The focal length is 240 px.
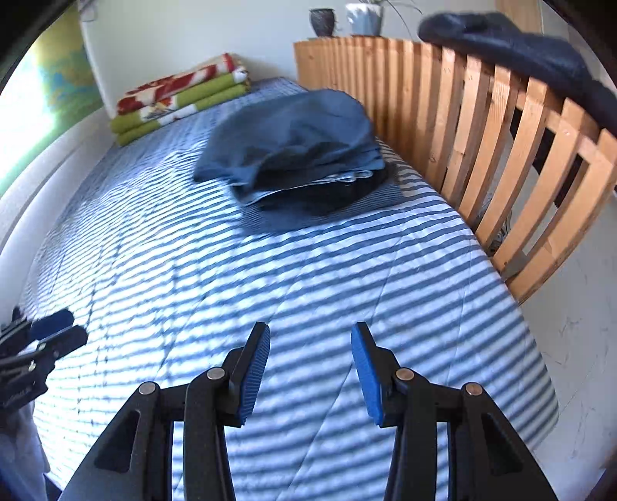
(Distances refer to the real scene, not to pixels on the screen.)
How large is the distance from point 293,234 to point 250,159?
120mm

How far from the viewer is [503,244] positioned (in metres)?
0.268

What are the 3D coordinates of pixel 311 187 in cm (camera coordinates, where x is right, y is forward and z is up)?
(0.2, 31.4, 11.1)

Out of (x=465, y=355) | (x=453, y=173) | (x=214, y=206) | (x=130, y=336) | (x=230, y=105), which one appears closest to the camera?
(x=465, y=355)

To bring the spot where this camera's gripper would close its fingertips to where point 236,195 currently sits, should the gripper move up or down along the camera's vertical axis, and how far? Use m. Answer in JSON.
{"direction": "up", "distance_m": 0.130}

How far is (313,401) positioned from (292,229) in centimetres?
22.9

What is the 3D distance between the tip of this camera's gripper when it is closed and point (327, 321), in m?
0.130

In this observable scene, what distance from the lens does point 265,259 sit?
31.5 cm

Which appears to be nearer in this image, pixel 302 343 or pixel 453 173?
pixel 302 343

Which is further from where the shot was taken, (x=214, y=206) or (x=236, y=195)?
(x=214, y=206)

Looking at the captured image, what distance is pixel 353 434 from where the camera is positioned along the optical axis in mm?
183

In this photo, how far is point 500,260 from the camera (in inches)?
10.80

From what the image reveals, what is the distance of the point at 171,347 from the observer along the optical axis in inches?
9.95

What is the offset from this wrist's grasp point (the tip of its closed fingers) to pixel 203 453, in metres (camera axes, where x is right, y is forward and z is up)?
(-0.029, -0.086, -0.012)

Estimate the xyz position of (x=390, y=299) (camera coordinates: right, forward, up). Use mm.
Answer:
(93, 261, -36)

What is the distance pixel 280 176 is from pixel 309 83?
94.6 cm

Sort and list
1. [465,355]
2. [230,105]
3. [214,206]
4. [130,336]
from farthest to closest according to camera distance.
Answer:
[230,105] > [214,206] > [130,336] > [465,355]

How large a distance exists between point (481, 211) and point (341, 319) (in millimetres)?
309

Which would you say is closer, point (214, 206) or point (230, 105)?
point (214, 206)

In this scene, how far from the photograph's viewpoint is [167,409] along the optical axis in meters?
0.060

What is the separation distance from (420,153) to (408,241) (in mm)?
226

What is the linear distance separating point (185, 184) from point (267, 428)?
0.501m

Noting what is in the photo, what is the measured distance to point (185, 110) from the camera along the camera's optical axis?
3.098 ft

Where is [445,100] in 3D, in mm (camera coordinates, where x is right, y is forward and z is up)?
(223, 271, 276)

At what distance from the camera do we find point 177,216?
399 mm

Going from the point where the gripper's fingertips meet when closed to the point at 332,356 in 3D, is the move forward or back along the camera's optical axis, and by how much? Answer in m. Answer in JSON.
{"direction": "forward", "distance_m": 0.104}

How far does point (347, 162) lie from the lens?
294 mm
